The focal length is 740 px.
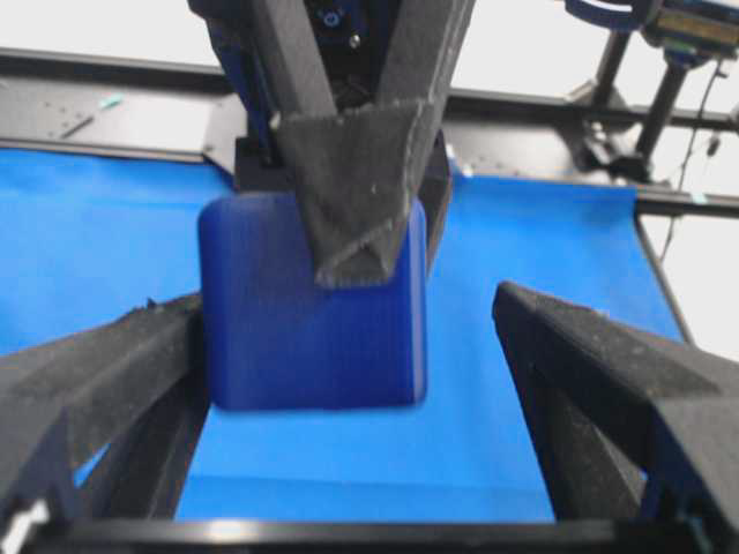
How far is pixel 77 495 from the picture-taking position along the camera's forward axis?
0.321 ft

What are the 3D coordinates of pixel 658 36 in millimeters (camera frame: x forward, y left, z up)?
(442, -182, 143)

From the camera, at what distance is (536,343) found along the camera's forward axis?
0.441 ft

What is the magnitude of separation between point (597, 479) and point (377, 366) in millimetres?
42

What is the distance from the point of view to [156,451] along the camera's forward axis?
132 millimetres

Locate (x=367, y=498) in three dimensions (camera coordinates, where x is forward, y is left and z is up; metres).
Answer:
(0.452, -0.006, -0.139)

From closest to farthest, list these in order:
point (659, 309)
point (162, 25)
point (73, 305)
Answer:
point (73, 305) → point (659, 309) → point (162, 25)

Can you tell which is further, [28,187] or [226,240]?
[28,187]

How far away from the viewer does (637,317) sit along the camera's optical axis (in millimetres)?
593

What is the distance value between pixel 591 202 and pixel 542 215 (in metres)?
0.050

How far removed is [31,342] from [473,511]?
32.1cm

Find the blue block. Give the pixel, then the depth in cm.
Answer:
(306, 335), 12.9 cm

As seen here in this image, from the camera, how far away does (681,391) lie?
0.308 ft

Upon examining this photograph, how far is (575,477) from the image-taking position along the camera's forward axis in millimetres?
125

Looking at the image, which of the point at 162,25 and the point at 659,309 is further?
the point at 162,25

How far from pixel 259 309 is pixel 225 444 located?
36.1cm

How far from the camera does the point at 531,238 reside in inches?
25.73

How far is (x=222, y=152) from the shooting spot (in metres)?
0.661
